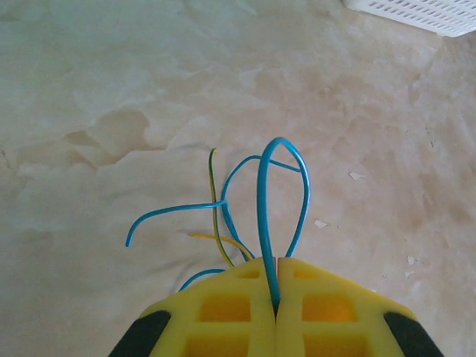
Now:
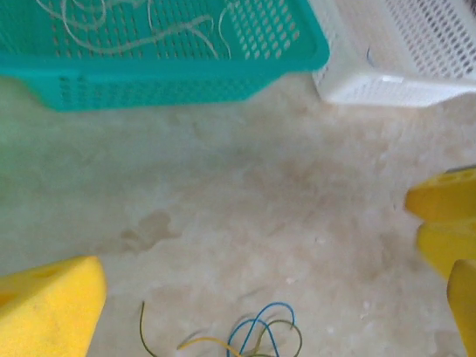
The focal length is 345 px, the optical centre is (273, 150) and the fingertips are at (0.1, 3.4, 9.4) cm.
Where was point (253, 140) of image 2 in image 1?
[266, 36]
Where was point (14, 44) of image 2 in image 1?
out of view
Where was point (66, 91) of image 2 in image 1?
out of view
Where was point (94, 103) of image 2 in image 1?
out of view
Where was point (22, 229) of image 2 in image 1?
out of view
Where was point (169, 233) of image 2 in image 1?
[146, 143]
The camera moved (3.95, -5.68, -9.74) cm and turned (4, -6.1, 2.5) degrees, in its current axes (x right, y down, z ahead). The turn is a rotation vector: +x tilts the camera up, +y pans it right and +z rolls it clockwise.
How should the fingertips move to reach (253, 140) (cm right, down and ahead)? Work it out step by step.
Same point in image 1: (266, 36)
Lens distortion: small
Without the rotation = (266, 36) rotated by (-4, 6.1, -2.5) degrees = (298, 62)
Shift in y = 62 - 140 = -78 px
Pixels from centre = 62 - 150 = -88 px
Depth = (focal length × move down - pixels from centre × move ahead) / shift = (345 × (-5.68) - (-88) × (-9.74)) / (-78) = (-1959.6 - 857.12) / (-78) = -2816.72 / (-78) = 36.1 cm
Right of the camera = (x - centre x) × depth / focal length = (253 - 273) × 36.1 / 345 = -2.1 cm
Down from the camera = (y - centre y) × depth / focal length = (140 - 150) × 36.1 / 345 = -1.0 cm
From the fingertips = (right, down, depth) - fingertips = (-2.1, -1.0, 36.1) - (0.1, 3.4, 9.4) = (-2.2, -4.4, 26.7) cm
If I closed now, would that point be between the fingertips? no
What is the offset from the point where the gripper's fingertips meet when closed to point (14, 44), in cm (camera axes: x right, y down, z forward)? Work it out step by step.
Same point in image 1: out of view, so can't triangulate
Estimated depth ≈ 24.8 cm
Right of the camera ≈ -18.9 cm
Down from the camera ≈ -7.8 cm
From the fingertips = (right, down, depth) - fingertips = (-18.9, -7.8, 24.8) - (0.1, 3.4, 9.4) = (-19.0, -11.2, 15.4) cm
If I closed now, would that point be between the fingertips? no
